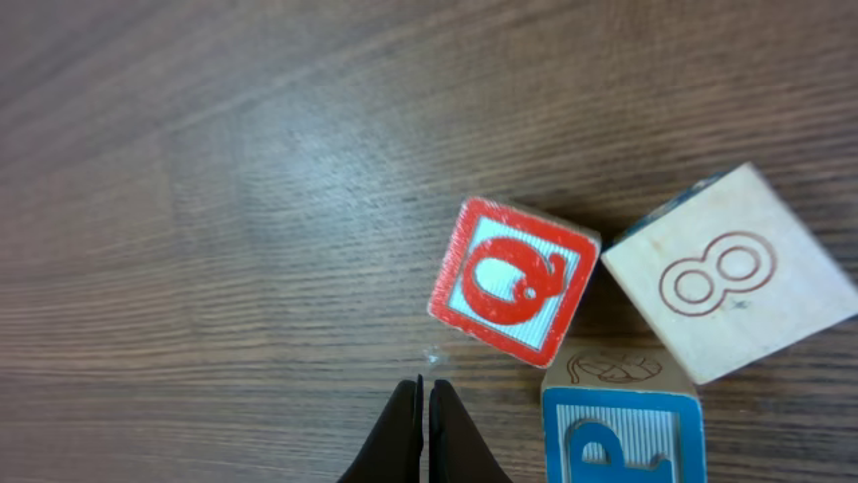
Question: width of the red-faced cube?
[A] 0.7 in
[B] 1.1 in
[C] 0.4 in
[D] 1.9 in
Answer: [B]

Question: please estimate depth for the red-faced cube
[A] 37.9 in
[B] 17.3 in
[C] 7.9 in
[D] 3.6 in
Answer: [D]

